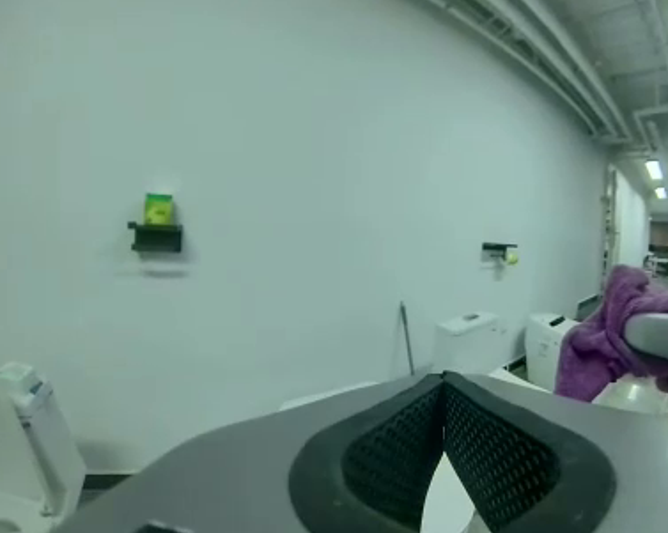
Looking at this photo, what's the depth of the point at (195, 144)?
~97.4 centimeters.
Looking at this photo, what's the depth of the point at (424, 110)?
~125.5 centimeters.
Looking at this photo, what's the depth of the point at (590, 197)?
~216.2 centimeters.
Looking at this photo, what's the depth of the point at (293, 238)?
~115.2 centimeters.
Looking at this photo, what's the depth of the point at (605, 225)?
~247.4 centimeters.
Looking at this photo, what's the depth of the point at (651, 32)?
~59.9 centimeters.
